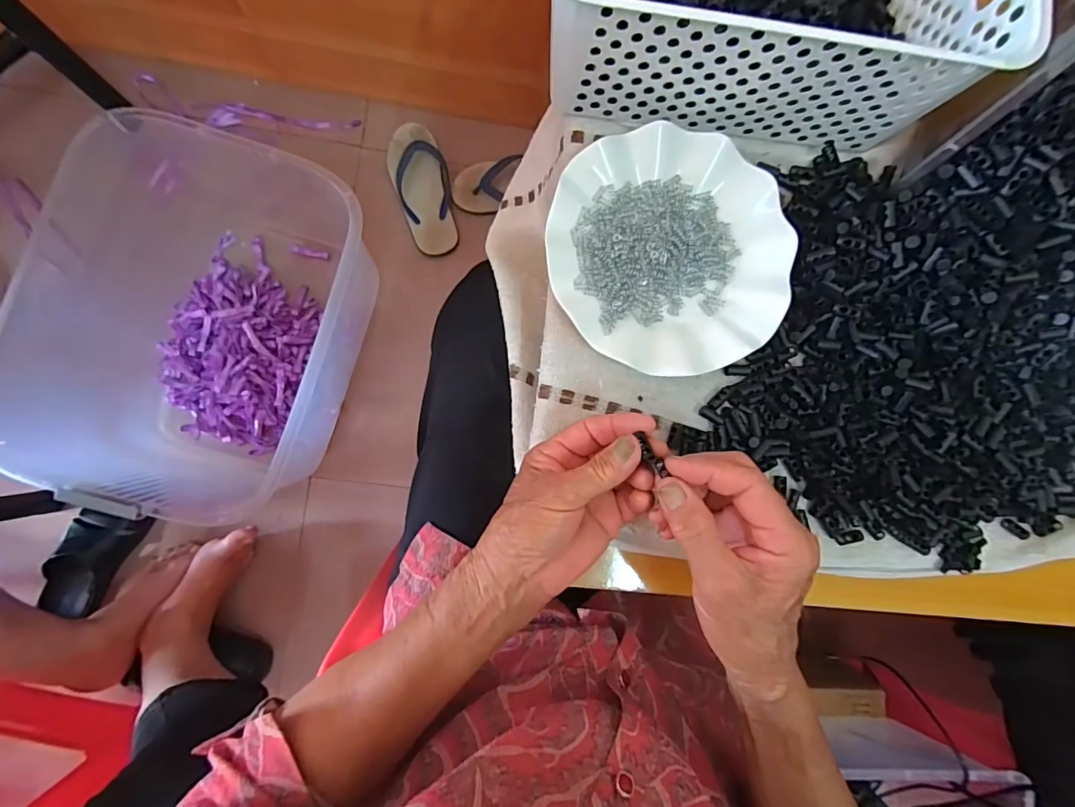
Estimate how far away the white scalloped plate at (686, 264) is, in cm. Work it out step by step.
Edges: (670, 122), (670, 376)
Actual size ≈ 19.1 cm
Size in pixels = 376 - 122 = 254 px
Focal length ≈ 470 px
Depth = focal length × actual size / size in pixels = 470 × 19.1 / 254 = 35.3 cm
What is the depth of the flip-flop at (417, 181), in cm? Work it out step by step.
Edges: (400, 125), (448, 253)
Actual size ≈ 24.4 cm
Size in pixels = √((448 - 400)² + (253 - 125)²) = 137 px
Depth = focal length × actual size / size in pixels = 470 × 24.4 / 137 = 83.7 cm
